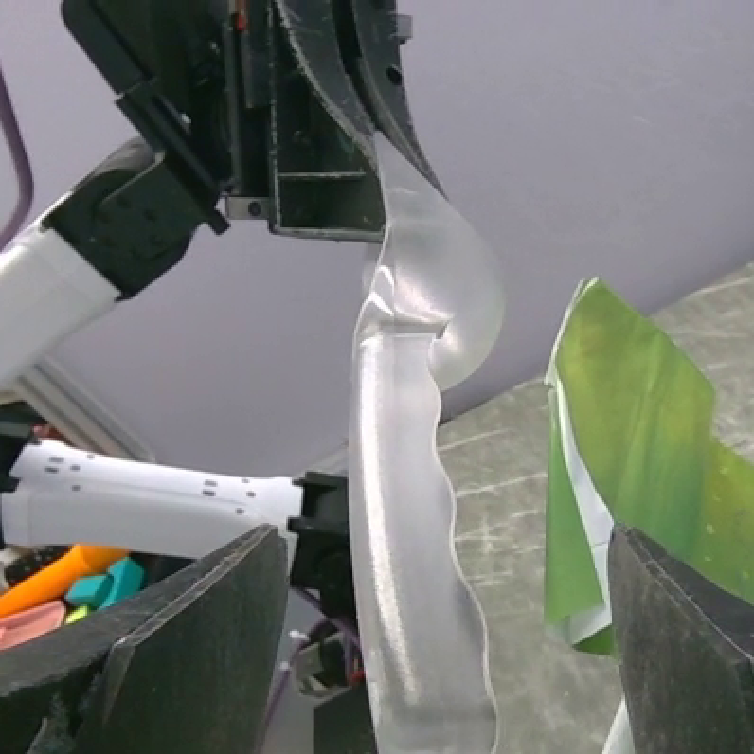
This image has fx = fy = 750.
If the scoop handle located at (412, 567) slid into the green pouch located at (667, 491), which way would the green pouch located at (667, 491) get knocked from the camera's view, left or right?
right
If the green pouch located at (667, 491) were packed so it is in the same image column as the scoop handle located at (412, 567), would that mean pushing it right?
no
